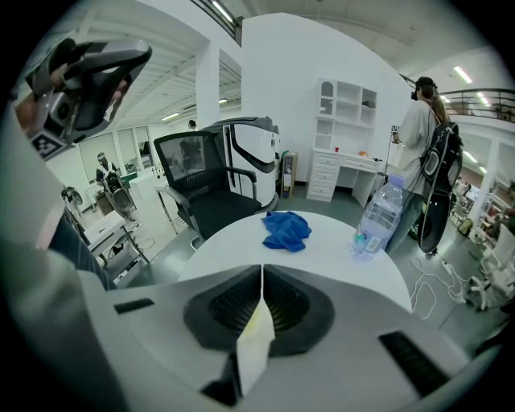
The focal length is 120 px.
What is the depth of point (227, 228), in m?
0.339
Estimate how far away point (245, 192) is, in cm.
110.0
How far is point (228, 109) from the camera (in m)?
3.754
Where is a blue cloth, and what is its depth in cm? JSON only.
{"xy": [288, 228], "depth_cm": 27.2}
